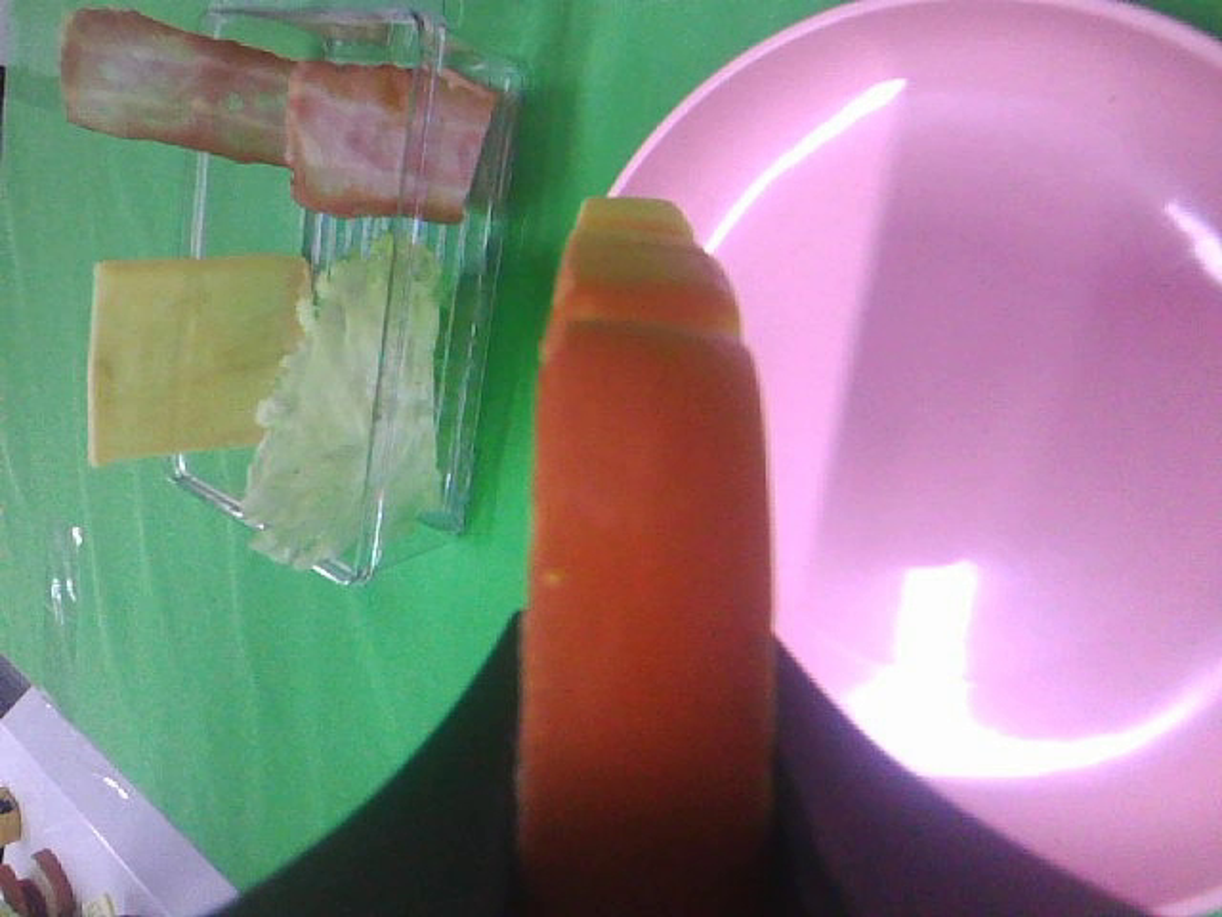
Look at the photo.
Can you work out the 3D position of the bacon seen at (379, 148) relative to the camera? Please use x right, y down, z forward and give the numbers in centimetres.
=> (-6.5, -7.7, 26.7)
Camera-frame coordinates of the lettuce (x right, y down, z forward), in centimetres?
=> (-8.6, 1.5, 27.8)
